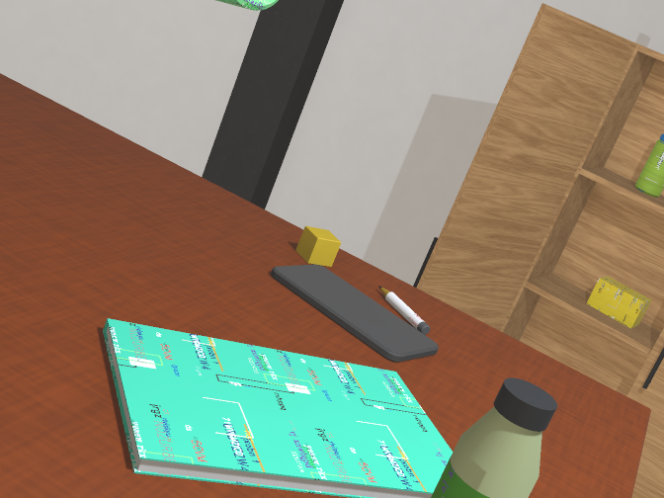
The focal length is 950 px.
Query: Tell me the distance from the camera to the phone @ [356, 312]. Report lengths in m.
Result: 0.849
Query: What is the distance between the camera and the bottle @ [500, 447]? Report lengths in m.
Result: 0.480
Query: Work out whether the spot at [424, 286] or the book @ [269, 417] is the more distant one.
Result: spot at [424, 286]
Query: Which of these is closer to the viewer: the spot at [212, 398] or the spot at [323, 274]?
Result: spot at [212, 398]
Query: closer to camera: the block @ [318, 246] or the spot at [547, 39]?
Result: block @ [318, 246]
